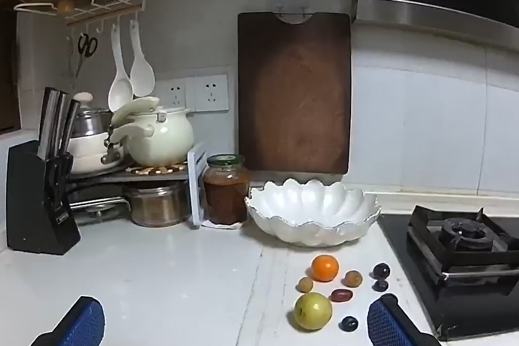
<question>If a slot were just wide enough for the green apple to pass through, could the jar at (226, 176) pass through it too?</question>
<answer>No</answer>
<question>Counting the black knife block at (41, 223) and the green apple, how many lie further left in the image than the green apple: one or none?</question>
<answer>One</answer>
<question>Comparing the green apple with the jar, is it an error to call the green apple the larger one?</question>
<answer>Yes</answer>
<question>If the green apple and the black knife block at (41, 223) swapped places, would the green apple look smaller to the camera afterward?</question>
<answer>Yes</answer>
<question>A speaker who always confuses left and right asks for 'the left one' of the jar and the black knife block at (41, 223) in this picture. Which do they actually want, the jar or the black knife block at (41, 223)?</question>
<answer>The jar</answer>
<question>Would a robot that believes the green apple is further left than the jar in this view be mistaken?</question>
<answer>Yes</answer>
